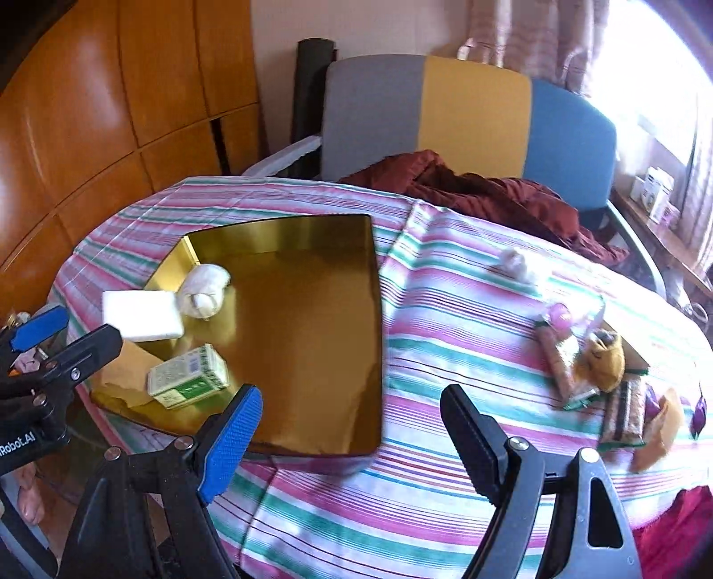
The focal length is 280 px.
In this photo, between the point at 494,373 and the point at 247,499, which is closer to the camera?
the point at 247,499

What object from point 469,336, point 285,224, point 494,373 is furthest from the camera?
point 285,224

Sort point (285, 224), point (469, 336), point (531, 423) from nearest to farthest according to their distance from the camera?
point (531, 423), point (469, 336), point (285, 224)

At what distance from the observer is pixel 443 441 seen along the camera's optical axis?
7.54 inches

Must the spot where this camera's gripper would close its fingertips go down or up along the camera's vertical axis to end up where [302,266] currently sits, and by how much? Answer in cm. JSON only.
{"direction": "up", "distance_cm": 9.3}

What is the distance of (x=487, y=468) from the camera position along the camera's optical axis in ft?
0.22

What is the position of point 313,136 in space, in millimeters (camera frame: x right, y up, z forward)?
(-146, 681, 911)

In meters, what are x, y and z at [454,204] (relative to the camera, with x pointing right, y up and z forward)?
(0.206, 0.211, 0.488)

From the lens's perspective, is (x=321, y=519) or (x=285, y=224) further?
(x=285, y=224)

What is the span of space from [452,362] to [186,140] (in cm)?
121.1

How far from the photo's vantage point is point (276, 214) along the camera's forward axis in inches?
17.71

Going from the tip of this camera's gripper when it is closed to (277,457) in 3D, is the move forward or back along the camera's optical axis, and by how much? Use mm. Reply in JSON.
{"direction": "forward", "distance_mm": 19}

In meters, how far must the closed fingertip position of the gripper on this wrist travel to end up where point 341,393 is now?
0.10

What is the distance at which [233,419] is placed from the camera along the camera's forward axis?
0.09 meters

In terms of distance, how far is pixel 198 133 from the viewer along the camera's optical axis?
85.1 centimetres

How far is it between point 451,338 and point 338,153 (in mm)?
941

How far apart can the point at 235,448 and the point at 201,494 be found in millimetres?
30

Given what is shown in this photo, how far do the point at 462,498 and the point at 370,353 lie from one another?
0.15m

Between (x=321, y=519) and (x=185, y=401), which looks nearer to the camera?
(x=321, y=519)

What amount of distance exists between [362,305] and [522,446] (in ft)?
0.76

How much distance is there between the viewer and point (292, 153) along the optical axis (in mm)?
795

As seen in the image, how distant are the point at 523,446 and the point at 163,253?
53.7cm

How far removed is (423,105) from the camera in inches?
28.01

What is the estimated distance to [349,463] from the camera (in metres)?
0.15

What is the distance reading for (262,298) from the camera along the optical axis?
0.31 meters

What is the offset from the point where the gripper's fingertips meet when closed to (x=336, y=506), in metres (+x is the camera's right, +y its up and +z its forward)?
(-0.011, -0.107, 0.034)

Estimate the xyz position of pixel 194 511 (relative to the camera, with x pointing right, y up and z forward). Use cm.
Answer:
(-3.8, -4.9, 4.4)
